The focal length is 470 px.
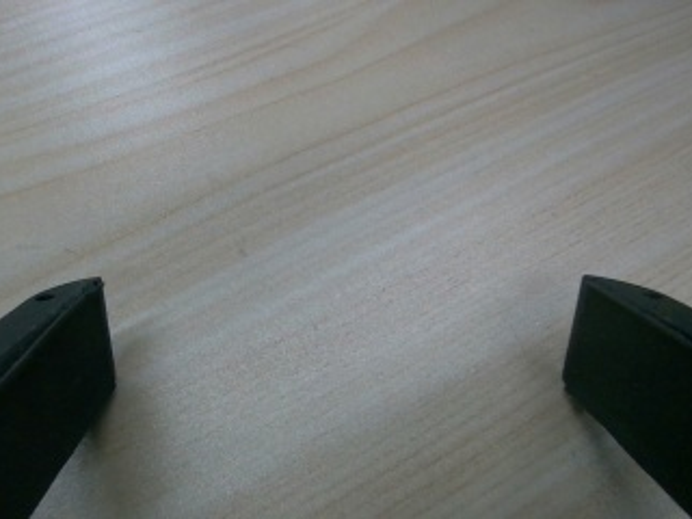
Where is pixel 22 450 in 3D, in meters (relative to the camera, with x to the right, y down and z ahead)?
(-0.043, 0.025, 0.058)

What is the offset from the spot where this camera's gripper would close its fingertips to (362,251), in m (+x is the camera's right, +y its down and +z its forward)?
(0.005, -0.009, 0.004)

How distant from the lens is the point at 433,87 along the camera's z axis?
0.474ft

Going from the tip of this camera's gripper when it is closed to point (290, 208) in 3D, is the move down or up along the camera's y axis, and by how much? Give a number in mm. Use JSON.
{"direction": "up", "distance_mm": 21}

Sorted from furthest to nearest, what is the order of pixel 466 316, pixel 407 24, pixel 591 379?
pixel 407 24, pixel 466 316, pixel 591 379

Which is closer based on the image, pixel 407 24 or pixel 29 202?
pixel 29 202

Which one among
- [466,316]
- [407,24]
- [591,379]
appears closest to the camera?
[591,379]

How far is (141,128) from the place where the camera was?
0.128 metres

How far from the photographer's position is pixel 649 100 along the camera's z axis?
150 millimetres

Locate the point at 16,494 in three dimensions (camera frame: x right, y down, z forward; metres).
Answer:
(-0.043, 0.031, 0.057)

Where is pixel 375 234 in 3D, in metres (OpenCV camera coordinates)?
(0.007, -0.006, 0.121)

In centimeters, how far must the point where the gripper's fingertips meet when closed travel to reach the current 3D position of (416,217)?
2.9

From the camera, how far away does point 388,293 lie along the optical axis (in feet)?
0.375

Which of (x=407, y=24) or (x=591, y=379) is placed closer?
(x=591, y=379)

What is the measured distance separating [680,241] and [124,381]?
141 millimetres

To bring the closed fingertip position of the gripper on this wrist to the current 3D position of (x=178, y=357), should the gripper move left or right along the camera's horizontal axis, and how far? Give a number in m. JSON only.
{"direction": "left", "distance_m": 0.036}

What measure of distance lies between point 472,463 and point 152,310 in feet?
0.255

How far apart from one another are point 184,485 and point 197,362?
2.5 cm

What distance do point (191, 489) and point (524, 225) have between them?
0.101 meters

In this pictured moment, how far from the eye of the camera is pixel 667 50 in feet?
0.526

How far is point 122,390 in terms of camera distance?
0.098 metres

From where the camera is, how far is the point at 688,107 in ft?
0.493

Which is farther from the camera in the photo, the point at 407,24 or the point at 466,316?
the point at 407,24

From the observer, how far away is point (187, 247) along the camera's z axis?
0.114 metres

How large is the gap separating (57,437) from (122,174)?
0.077 meters

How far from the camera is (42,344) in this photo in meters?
0.061

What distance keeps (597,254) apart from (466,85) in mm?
62
